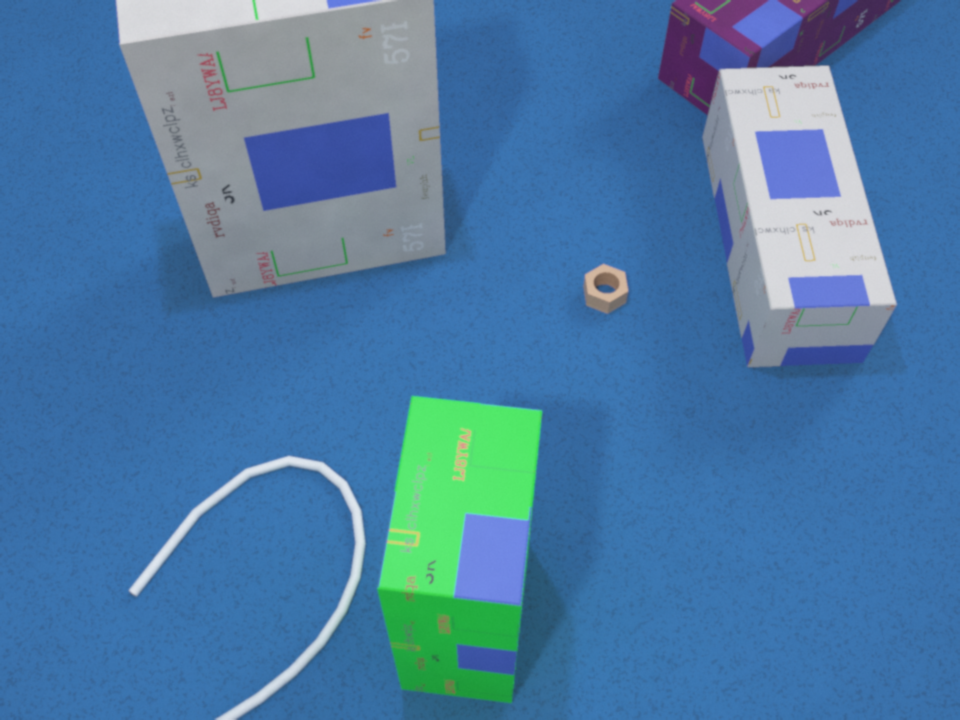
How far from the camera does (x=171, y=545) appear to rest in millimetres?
622

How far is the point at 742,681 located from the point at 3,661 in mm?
396

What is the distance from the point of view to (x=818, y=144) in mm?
693

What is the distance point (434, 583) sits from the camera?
0.449m

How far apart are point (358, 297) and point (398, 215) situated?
6.3 cm

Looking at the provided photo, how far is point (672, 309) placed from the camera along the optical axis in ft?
2.328

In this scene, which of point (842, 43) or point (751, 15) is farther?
point (842, 43)

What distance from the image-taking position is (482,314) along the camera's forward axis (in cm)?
70.8

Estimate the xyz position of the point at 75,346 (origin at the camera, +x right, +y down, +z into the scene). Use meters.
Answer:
(-0.255, -0.009, 0.696)

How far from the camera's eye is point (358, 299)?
71.4 cm

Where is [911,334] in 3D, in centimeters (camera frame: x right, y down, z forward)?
(27.3, -1.6, 70.0)

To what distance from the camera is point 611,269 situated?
70.9cm

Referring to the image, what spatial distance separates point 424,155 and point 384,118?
0.136 ft

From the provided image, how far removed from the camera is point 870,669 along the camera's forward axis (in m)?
0.591

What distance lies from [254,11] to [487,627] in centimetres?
31.4

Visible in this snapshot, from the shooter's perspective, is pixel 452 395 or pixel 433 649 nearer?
pixel 433 649
